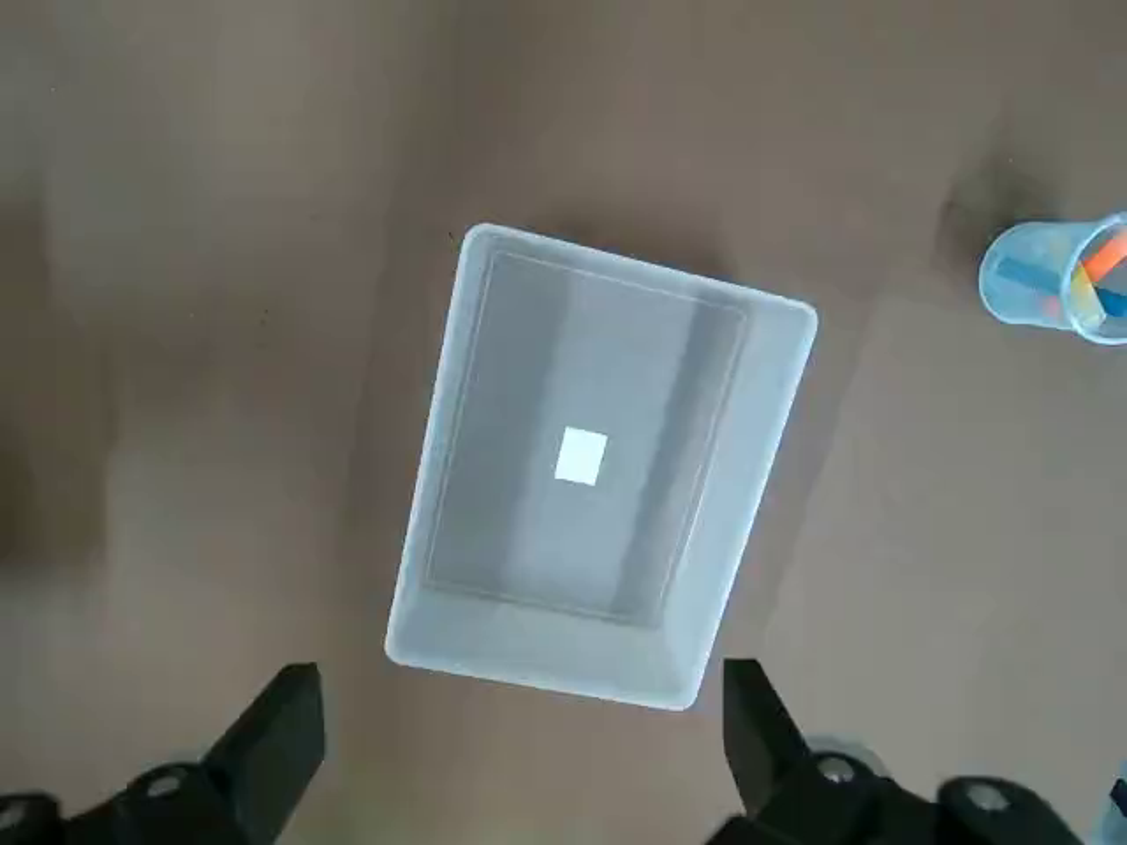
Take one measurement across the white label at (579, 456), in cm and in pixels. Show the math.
Real size ≈ 4.4 cm
Edges: (574, 481), (586, 431)
Size in the image = sqrt((586 - 574)^2 + (481 - 431)^2) = 51 px
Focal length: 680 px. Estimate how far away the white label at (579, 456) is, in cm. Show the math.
Distance from the camera = focal length * real size / size in the image = 680 * 4.4 / 51 = 58.7 cm
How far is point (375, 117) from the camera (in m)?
0.50
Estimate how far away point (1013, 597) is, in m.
0.64
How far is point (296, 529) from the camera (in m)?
0.58
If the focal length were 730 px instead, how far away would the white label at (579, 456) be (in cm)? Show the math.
Distance from the camera = focal length * real size / size in the image = 730 * 4.4 / 51 = 63.0 cm
